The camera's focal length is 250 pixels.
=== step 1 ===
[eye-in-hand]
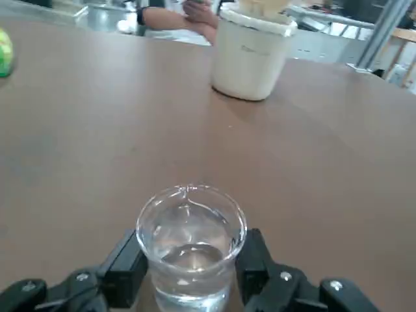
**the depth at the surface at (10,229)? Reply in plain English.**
The scene depth at the surface at (10,229) is 0.200 metres.

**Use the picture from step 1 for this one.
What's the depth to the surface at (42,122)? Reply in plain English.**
As far as I can tell, the surface at (42,122) is 0.311 metres from the camera.

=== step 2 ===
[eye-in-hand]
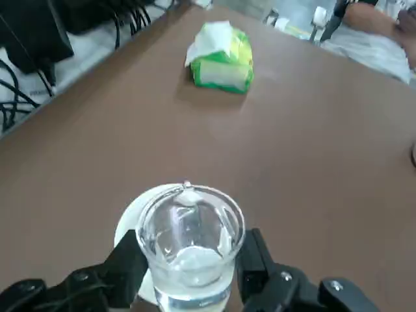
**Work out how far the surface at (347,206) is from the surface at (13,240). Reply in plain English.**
The real-world distance between the surface at (347,206) and the surface at (13,240) is approximately 0.417 metres.

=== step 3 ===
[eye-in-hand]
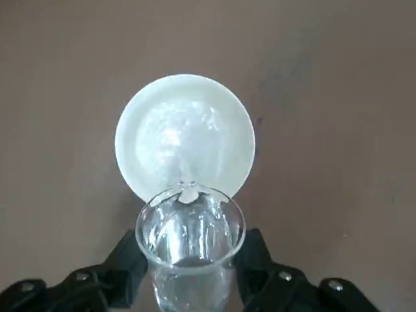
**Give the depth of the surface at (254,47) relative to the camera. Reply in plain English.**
The scene depth at the surface at (254,47) is 0.267 metres.

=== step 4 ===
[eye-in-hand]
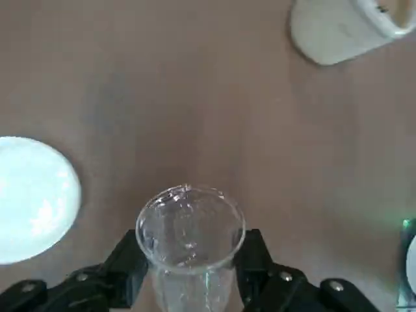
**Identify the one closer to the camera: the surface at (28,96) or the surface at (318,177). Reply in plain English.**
Of the surface at (28,96) and the surface at (318,177), the one in front from the camera's view is the surface at (28,96).

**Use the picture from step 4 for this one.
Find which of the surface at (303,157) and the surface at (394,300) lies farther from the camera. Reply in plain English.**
Comparing the surface at (303,157) with the surface at (394,300), the object at greater depth is the surface at (394,300).

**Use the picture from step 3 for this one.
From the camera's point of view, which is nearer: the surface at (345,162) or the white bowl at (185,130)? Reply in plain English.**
Looking at the surface at (345,162) and the white bowl at (185,130), the camera sits closer to the white bowl at (185,130).

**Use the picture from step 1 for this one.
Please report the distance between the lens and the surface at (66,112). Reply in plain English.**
The surface at (66,112) sits 0.337 metres from the camera.

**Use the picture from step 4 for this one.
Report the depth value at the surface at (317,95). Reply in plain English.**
The distance from the camera to the surface at (317,95) is 0.447 metres.

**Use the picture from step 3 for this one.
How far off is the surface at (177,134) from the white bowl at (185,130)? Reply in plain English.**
The distance separating the white bowl at (185,130) and the surface at (177,134) is roughly 0.008 metres.

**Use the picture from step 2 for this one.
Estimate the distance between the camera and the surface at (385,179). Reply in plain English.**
The distance from the camera to the surface at (385,179) comes out to 0.415 metres.

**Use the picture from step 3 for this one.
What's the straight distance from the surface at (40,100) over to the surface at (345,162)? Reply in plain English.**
The estimated distance from the surface at (345,162) to the surface at (40,100) is 0.326 metres.

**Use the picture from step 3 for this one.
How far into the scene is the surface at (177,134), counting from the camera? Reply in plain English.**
The surface at (177,134) sits 0.237 metres from the camera.

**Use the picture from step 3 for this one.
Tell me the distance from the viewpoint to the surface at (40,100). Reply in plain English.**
The surface at (40,100) has a depth from the camera of 0.235 metres.

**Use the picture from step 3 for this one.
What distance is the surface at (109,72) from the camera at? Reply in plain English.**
In camera coordinates, the surface at (109,72) has a depth of 0.244 metres.

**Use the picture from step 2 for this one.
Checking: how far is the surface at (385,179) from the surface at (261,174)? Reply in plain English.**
Measured in 3D, the distance from the surface at (385,179) to the surface at (261,174) is 0.223 metres.

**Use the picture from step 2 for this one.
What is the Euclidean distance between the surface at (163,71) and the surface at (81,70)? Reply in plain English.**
The surface at (163,71) and the surface at (81,70) are 0.137 metres apart.

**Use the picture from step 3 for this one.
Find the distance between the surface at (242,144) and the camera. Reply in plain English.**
The camera is separated from the surface at (242,144) by 0.225 metres.

